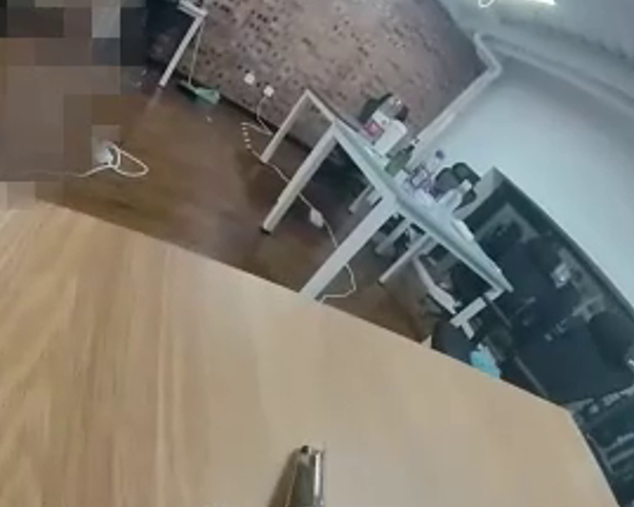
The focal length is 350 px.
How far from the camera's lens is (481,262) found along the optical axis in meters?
1.58

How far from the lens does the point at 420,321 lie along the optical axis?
92.28 inches

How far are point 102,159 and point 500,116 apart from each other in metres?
3.17

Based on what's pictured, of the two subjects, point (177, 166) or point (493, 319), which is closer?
point (493, 319)

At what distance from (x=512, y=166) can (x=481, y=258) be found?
1.67 metres

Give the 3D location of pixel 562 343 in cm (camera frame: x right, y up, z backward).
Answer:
(96.2, -28.5, -119.8)

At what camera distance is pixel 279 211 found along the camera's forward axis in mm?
1888

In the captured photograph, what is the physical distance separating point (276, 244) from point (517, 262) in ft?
6.03

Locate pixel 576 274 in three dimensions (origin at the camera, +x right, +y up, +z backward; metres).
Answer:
(1.785, -0.026, -2.195)

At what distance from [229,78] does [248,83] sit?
17.5 cm

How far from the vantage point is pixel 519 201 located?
9.208 ft

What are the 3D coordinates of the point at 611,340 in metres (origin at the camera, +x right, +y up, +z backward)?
(1.100, -0.237, -1.076)

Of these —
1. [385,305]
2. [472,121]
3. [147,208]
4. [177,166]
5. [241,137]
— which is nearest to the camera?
[147,208]

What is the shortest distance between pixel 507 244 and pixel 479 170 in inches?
29.86

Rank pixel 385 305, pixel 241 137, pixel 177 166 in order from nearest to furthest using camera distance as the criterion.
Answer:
1. pixel 177 166
2. pixel 385 305
3. pixel 241 137

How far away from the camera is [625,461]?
1432 millimetres

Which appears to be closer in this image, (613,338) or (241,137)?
(613,338)

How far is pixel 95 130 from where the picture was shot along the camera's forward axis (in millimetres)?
1695

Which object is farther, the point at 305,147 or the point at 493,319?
the point at 305,147

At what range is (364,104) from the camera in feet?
12.19

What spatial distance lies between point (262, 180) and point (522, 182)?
2.01 m

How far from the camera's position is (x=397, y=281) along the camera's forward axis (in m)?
2.65

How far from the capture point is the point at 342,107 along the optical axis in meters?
3.70
